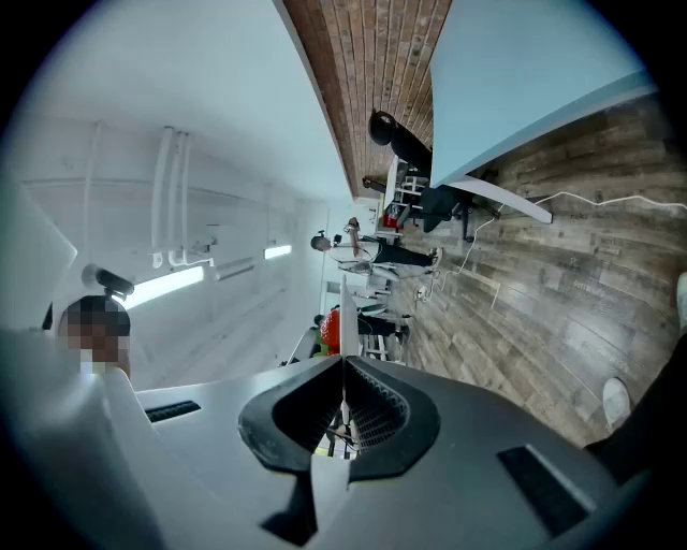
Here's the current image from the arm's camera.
Quick one: depth of the spot at x=310, y=165 in feet? Number only.

6.5

Estimate how far from the lens the spot at x=466, y=306 is. (in feet) Number only.

3.9

The spot at x=222, y=171 is how far from the camera in feet? Number only.

5.6

What's the length of the vector from the spot at x=432, y=344 to the spot at x=331, y=200 in feet? Number only.

12.8

Compute the depth of the spot at x=432, y=344 in camera coordinates. (in feet) Number only.

5.4

What is the distance between the camera and the spot at x=238, y=323 in feet? Number only.

9.4

Report the depth value at the spot at x=331, y=200. (in feet) Number only.

13.2

Straight-line distance, the spot at x=238, y=323 to the spot at x=222, y=171 in feet? Number only.

9.0

